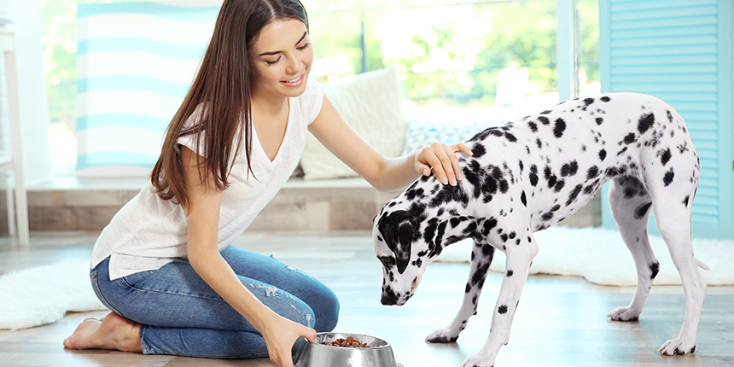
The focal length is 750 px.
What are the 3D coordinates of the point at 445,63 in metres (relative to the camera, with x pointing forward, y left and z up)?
(6.26, -0.66, 1.00)

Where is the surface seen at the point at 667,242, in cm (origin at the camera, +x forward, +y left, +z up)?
(212, -84, -17)

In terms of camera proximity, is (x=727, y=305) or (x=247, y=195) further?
(x=727, y=305)

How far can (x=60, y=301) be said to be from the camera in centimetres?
287

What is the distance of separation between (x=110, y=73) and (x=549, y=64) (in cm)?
316

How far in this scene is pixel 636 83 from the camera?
13.1 feet

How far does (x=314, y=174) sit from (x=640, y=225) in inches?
104

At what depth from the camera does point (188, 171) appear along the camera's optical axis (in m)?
1.94

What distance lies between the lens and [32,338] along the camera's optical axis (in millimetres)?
2533

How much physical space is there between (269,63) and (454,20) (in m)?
4.07

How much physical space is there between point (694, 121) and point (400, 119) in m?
1.84

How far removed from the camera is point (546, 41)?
245 inches

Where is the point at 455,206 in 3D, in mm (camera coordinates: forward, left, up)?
(1882, -221, -59)

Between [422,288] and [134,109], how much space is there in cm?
311

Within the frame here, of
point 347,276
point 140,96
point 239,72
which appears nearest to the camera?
point 239,72

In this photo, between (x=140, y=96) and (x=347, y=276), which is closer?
(x=347, y=276)

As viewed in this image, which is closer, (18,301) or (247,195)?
(247,195)

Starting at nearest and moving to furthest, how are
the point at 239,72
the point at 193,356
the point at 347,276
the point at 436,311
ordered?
the point at 239,72
the point at 193,356
the point at 436,311
the point at 347,276

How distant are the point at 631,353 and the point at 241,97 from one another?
1.29 m

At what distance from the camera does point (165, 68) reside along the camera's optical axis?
5331mm

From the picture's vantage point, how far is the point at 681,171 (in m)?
2.06

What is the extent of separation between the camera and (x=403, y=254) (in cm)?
186

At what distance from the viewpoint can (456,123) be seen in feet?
16.4
